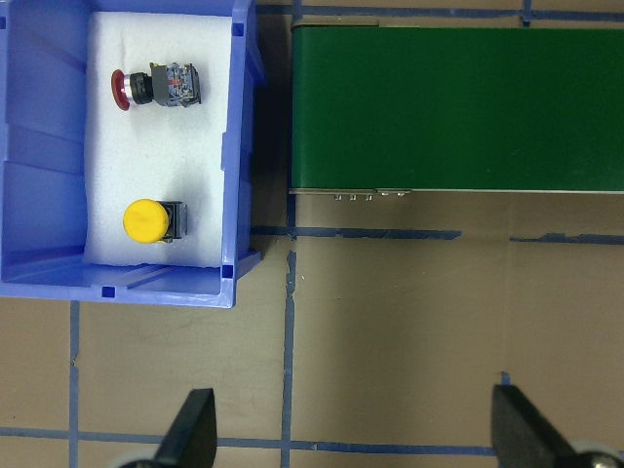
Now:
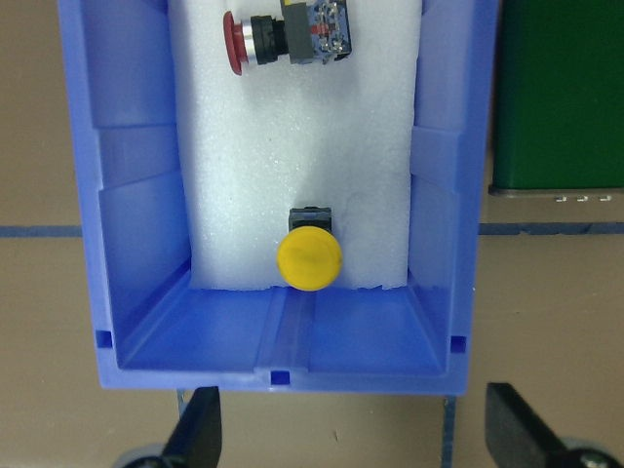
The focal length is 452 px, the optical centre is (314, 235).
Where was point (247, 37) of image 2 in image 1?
[126, 85]
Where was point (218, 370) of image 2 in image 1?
[68, 286]
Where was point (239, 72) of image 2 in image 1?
[125, 109]
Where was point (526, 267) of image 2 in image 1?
[344, 262]
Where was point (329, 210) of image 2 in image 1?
[180, 202]
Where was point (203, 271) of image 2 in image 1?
[93, 248]
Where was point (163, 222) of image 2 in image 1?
[61, 205]
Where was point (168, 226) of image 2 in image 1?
[66, 209]
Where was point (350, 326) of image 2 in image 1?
[182, 279]
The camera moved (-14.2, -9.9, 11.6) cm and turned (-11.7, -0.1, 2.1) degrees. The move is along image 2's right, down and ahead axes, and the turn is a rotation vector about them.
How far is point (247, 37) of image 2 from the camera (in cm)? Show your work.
Same point in image 1: (126, 85)
Lens distortion: small
With the camera's turn undone = (126, 85) rotated by (11.7, 0.1, -2.1) degrees = (102, -18)
Disparity in x = 102 - 247 = -145 px
Pixels from centre = 102 - 314 = -212 px
Depth = (focal length * move right - pixels from centre * move ahead) / disparity = (452 * (-14.2) - (-212) * 11.6) / (-145) = (-6418.4 - (-2459.2)) / (-145) = -3959.2 / (-145) = 27.3 cm
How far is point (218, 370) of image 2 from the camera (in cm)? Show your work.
Same point in image 1: (68, 286)
Lens distortion: small
With the camera's turn undone = (68, 286) rotated by (11.7, 0.1, -2.1) degrees = (70, 202)
Disparity in y = 202 - 370 = -168 px
Pixels from centre = 202 - 235 = -33 px
Depth = (focal length * move down - pixels from centre * move ahead) / disparity = (452 * (-9.9) - (-33) * 11.6) / (-168) = (-4474.8 - (-382.8)) / (-168) = -4092 / (-168) = 24.4 cm
